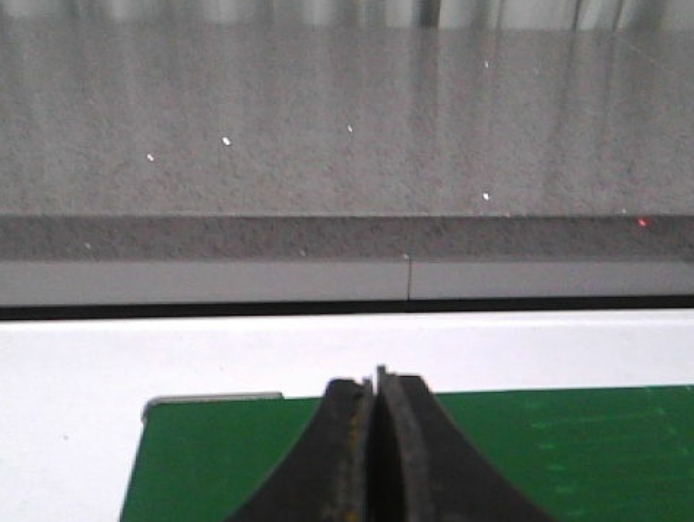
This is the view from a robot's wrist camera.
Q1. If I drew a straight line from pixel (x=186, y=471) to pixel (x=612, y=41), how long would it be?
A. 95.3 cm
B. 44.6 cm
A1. A.

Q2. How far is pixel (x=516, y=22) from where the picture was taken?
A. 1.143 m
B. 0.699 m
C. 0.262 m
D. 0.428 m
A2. A.

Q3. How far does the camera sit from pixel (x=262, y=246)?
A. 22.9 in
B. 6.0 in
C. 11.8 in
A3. A.

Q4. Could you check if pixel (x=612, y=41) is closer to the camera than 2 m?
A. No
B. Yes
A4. B.

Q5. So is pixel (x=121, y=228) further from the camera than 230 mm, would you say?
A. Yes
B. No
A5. A.

